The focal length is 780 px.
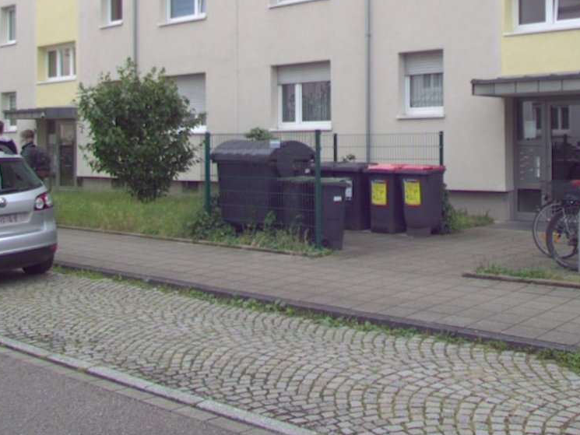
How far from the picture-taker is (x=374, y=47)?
49.6ft

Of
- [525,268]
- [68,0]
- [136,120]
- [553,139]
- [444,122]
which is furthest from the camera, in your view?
[68,0]

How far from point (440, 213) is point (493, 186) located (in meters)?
2.41

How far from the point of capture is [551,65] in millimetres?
12740

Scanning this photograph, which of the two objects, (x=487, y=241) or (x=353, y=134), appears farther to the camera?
(x=353, y=134)

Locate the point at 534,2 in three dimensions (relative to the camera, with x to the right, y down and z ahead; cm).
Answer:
(459, -390, 1409)

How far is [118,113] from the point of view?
15799mm

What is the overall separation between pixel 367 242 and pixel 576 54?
15.5 feet

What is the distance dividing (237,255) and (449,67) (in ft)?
19.9

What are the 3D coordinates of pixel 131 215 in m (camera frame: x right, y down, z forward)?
(-2.63, -0.04, 13.12)

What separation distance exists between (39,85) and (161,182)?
999cm

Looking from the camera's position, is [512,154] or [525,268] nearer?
[525,268]

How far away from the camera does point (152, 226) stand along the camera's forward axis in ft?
40.8

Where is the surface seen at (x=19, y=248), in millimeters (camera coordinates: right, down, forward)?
(-3025, 320, 8914)

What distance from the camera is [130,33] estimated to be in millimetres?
20525

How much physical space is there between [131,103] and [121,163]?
1.21 meters

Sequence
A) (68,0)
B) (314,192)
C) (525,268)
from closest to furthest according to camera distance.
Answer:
(525,268) < (314,192) < (68,0)

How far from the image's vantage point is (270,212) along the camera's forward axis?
426 inches

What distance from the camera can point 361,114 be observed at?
610 inches

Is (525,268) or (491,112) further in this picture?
(491,112)

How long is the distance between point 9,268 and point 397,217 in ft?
18.8

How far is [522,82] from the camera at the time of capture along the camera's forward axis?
12013 mm

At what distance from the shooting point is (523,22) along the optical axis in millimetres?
13784
